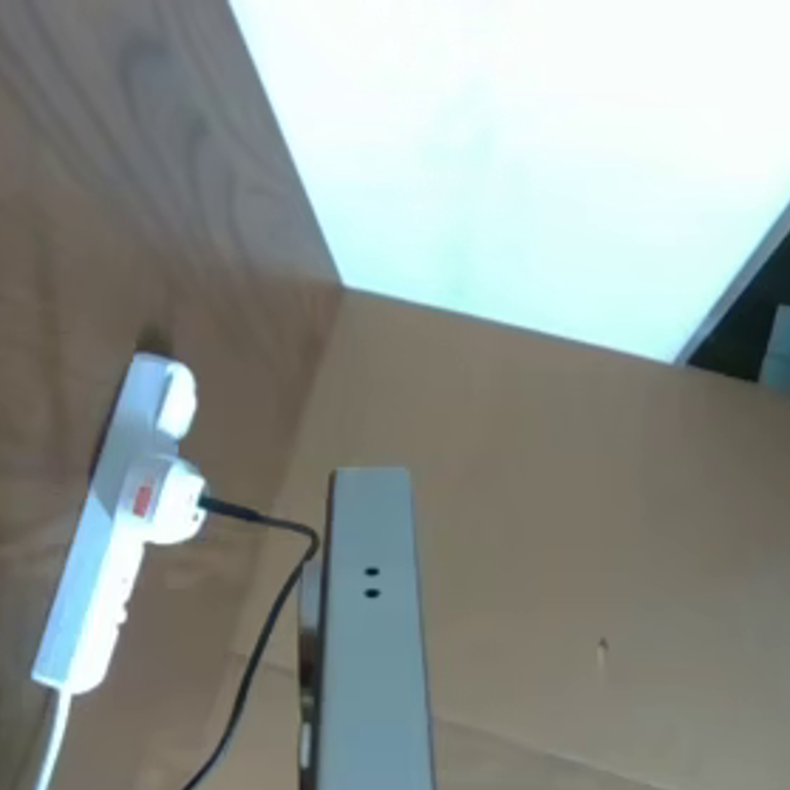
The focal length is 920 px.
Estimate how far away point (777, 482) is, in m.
0.885
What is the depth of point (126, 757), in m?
0.729
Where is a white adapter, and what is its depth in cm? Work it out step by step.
Position in the image: (142, 508)
Edges: (88, 690), (186, 370)
Size in pixels = √((186 − 88)² + (690 − 370)²) = 335 px
Physical size ≈ 20.5 cm
Depth = focal length × physical size ÷ size in pixels = 920 × 20.5 ÷ 335 = 56.3 cm
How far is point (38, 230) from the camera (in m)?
0.421
